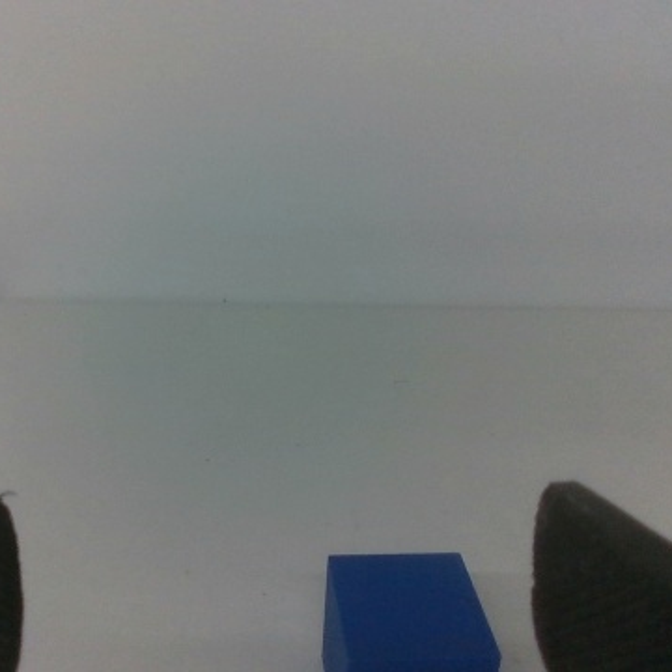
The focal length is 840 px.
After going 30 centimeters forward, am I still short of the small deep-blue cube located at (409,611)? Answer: no
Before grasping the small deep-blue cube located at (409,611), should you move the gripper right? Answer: yes
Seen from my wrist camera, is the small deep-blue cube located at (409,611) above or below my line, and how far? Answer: A correction of 12.0 centimeters down.
